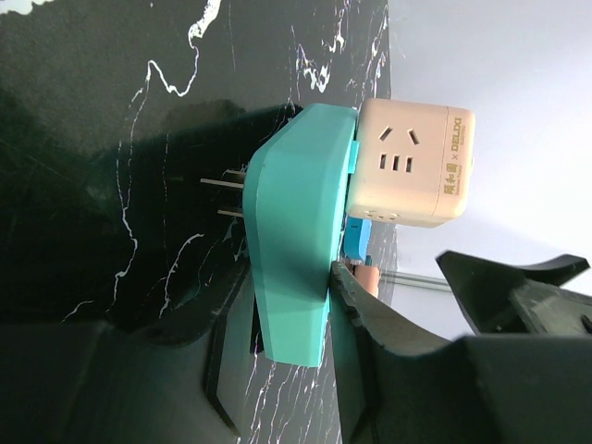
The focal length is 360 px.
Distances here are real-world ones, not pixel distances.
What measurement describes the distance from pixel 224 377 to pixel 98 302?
0.042 meters

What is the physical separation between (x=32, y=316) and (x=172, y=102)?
72 millimetres

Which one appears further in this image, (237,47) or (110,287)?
(237,47)

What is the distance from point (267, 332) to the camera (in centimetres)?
17.1

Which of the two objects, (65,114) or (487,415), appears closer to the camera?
(487,415)

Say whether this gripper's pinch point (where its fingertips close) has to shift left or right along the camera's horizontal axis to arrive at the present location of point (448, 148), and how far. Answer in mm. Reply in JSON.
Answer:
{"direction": "right", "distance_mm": 75}

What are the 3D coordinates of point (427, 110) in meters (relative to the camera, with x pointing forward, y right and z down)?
(0.178, 0.065, -0.057)

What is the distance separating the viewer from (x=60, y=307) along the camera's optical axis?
87mm

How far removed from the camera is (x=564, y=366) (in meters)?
0.032

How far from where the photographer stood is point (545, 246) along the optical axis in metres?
0.767

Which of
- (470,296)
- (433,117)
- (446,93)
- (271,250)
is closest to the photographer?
(271,250)

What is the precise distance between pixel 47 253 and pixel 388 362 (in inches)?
3.06

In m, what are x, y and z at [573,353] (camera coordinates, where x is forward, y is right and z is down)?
(0.033, 0.026, 0.012)

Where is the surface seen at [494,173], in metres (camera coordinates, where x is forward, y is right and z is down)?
(0.637, 0.351, -0.093)

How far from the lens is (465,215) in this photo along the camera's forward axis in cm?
76.3

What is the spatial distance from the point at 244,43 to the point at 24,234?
0.113 m

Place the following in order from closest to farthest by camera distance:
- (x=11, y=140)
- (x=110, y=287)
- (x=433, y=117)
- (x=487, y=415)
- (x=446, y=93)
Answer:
(x=487, y=415) < (x=11, y=140) < (x=110, y=287) < (x=433, y=117) < (x=446, y=93)

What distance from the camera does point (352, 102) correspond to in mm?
333

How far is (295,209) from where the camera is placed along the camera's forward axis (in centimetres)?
11.3

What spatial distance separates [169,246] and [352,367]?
0.231 ft

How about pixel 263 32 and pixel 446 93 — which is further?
pixel 446 93

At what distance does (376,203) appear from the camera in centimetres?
17.8

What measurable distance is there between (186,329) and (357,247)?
0.296 metres

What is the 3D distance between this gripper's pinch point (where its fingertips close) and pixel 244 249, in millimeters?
33

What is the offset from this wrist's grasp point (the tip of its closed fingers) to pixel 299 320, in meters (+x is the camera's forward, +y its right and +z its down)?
(0.009, 0.003, 0.022)

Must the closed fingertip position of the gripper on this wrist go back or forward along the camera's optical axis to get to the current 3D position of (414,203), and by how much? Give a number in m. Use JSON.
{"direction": "forward", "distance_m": 0.025}

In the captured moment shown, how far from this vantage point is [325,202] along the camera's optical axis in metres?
0.111
